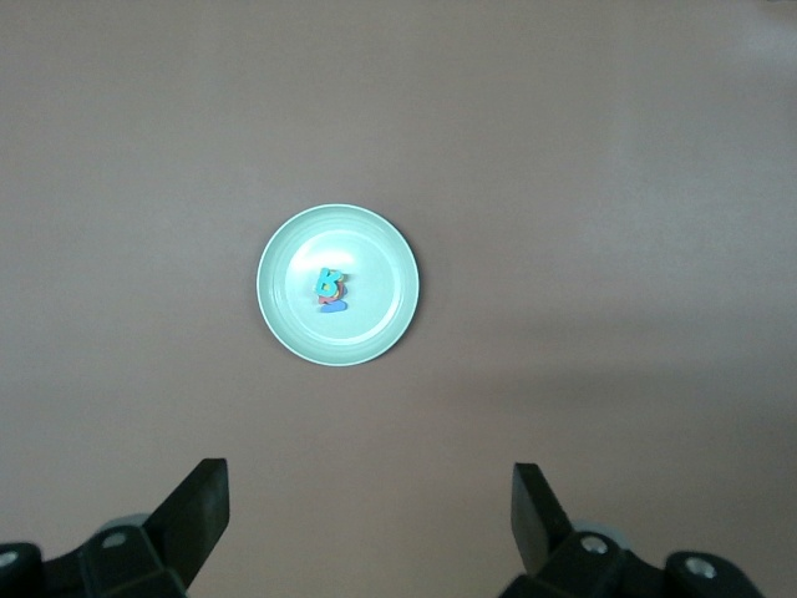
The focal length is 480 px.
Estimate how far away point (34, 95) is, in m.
0.605
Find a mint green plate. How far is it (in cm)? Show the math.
Pixel: (350, 239)
Opposite edges: (257, 285), (419, 285)
Apparent size = 419 - 257 = 162 px
True size ≈ 20.0 cm
Depth = focal length * true size / apparent size = 480 * 20.0 / 162 = 59.3 cm
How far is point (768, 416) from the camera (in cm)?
62.7
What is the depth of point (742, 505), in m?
0.635
